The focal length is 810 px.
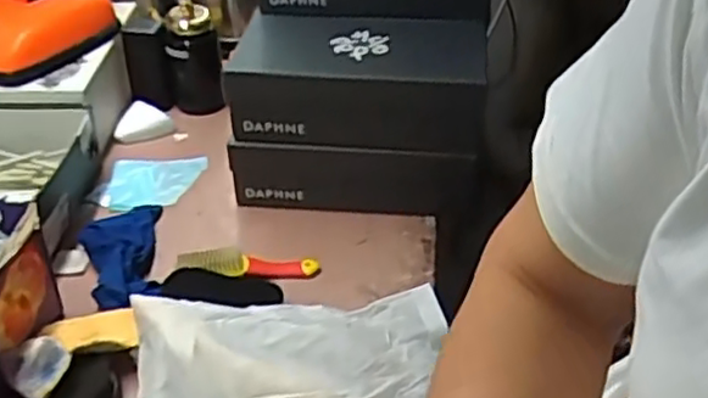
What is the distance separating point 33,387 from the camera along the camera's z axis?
0.716 m

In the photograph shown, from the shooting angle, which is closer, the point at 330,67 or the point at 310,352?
the point at 310,352

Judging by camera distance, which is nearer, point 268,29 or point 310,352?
point 310,352

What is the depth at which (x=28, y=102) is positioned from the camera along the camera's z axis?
1.030 metres

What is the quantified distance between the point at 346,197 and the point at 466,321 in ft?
1.977

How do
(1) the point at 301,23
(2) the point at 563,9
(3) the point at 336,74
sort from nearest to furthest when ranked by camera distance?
(3) the point at 336,74 → (1) the point at 301,23 → (2) the point at 563,9

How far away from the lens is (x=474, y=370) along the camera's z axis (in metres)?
0.375

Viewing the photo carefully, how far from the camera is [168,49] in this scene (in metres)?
1.153

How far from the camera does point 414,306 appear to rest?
78.9 cm

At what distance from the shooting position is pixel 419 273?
92.1 centimetres

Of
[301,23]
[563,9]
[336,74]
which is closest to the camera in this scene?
[336,74]

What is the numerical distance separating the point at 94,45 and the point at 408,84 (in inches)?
20.72

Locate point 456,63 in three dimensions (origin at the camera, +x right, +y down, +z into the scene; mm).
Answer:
(115, -153, 918)

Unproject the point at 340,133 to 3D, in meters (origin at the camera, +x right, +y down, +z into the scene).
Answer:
(-0.016, -0.076, 0.943)

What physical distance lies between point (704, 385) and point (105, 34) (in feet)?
3.585

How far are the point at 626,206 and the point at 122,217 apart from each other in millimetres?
766

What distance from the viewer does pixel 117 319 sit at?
0.809 metres

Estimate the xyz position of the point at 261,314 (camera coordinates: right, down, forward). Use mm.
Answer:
(-87, 109, 761)

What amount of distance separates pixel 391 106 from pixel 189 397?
399mm

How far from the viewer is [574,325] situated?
15.81 inches

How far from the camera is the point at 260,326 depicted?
2.434 ft

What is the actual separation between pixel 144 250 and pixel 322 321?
0.283m

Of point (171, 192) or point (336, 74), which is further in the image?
point (171, 192)
